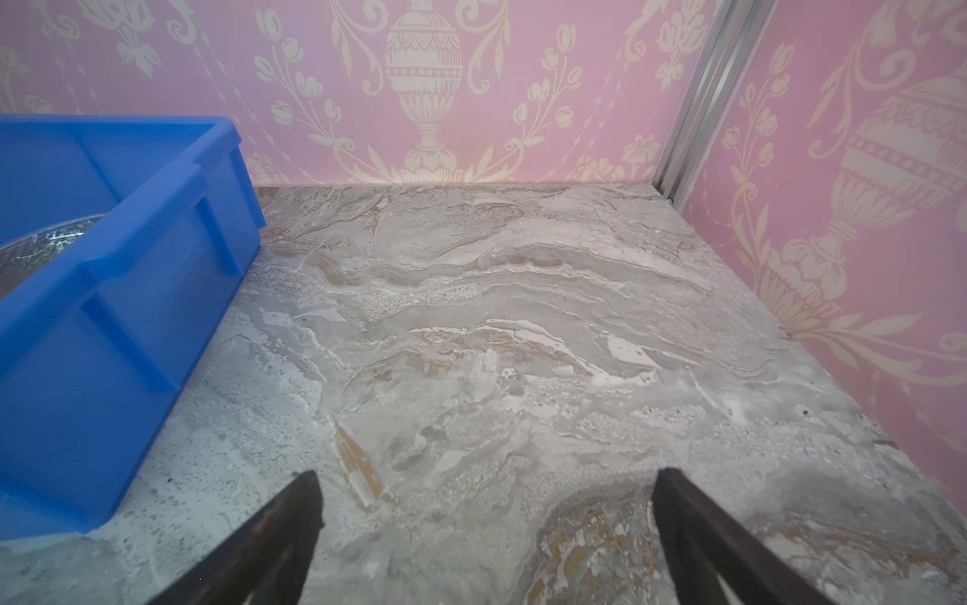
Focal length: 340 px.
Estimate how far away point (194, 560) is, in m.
0.150
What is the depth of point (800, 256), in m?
0.317
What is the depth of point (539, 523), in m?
0.167
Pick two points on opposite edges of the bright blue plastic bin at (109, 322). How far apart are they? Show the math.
Physical span ≈ 23.0 cm
Opposite edges: (132, 117), (132, 479)
Span in the image = 479 − 117 = 362 px
